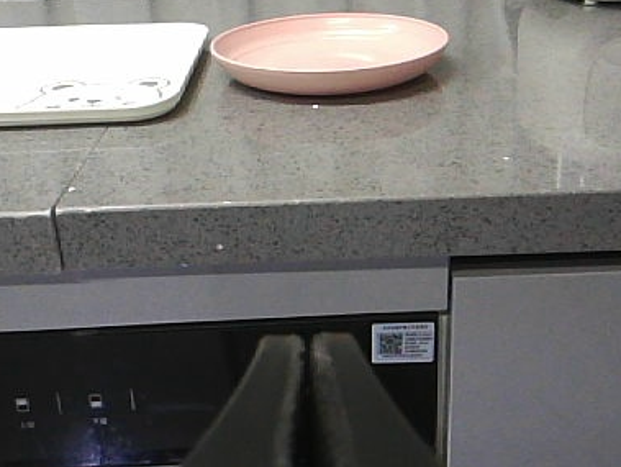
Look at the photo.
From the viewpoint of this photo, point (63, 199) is 0.473 m away.
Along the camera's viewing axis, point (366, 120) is 0.581 m out.
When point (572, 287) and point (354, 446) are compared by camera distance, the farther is point (572, 287).
